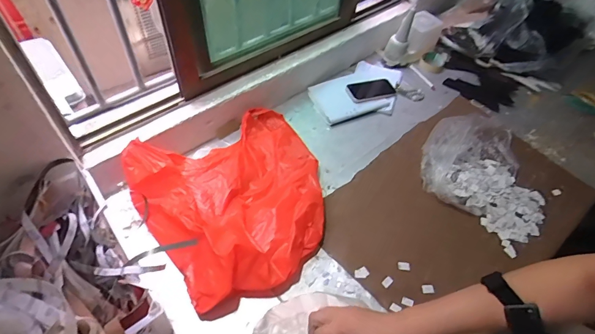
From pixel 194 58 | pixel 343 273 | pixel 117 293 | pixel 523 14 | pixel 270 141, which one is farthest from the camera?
pixel 523 14

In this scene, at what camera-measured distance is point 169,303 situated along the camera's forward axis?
2.509 feet

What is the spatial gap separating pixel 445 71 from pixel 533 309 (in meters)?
0.994

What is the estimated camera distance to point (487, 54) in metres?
1.253

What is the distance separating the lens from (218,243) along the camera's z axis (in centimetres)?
72.3

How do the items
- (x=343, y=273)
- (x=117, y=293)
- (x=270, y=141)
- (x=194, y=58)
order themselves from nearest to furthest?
(x=117, y=293), (x=343, y=273), (x=194, y=58), (x=270, y=141)

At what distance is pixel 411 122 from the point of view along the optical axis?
1.124 meters

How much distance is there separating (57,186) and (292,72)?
2.181 feet

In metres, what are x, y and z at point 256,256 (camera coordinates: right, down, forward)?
(-0.081, 0.178, 0.737)

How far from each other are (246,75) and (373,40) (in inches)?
20.74

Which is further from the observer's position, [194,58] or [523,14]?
[523,14]

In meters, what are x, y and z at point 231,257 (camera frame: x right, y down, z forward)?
(-0.127, 0.176, 0.718)

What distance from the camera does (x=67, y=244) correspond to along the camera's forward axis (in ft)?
2.182

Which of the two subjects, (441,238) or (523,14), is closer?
(441,238)

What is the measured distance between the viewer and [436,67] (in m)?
1.304

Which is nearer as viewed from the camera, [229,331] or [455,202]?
[229,331]

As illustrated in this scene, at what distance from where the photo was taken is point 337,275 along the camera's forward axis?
32.18 inches

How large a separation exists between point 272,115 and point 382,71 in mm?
424

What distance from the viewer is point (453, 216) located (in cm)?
92.5

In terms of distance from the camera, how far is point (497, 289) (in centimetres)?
44.8

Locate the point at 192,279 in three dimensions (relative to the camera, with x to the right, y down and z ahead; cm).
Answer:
(-21.3, 22.9, 75.3)

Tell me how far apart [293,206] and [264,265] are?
0.543 feet

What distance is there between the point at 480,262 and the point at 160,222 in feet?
2.383
